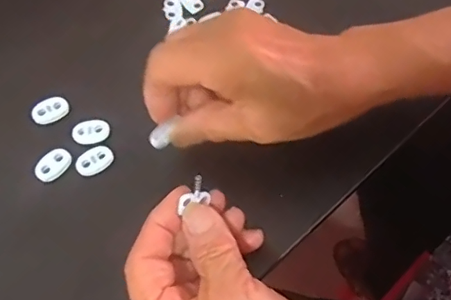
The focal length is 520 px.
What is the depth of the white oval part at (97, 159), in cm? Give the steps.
Opposite edges: (77, 171), (111, 150)
Real size ≈ 2.6 cm
Size in the image = √((111 − 77)² + (171 − 150)²) = 40 px
Distance = focal length × real size / size in the image = 520 × 2.6 / 40 = 33.8 cm
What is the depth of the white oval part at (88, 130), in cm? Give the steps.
Opposite edges: (71, 135), (110, 129)
Real size ≈ 2.5 cm
Size in the image = √((110 − 71)² + (135 − 129)²) = 39 px
Distance = focal length × real size / size in the image = 520 × 2.5 / 39 = 33.3 cm
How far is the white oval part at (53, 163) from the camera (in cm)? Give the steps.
Opposite edges: (38, 179), (67, 150)
Real size ≈ 2.6 cm
Size in the image = √((67 − 38)² + (179 − 150)²) = 41 px
Distance = focal length × real size / size in the image = 520 × 2.6 / 41 = 33.0 cm
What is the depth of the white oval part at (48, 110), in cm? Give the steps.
Opposite edges: (31, 118), (68, 103)
Real size ≈ 2.6 cm
Size in the image = √((68 − 31)² + (118 − 103)²) = 40 px
Distance = focal length × real size / size in the image = 520 × 2.6 / 40 = 33.8 cm
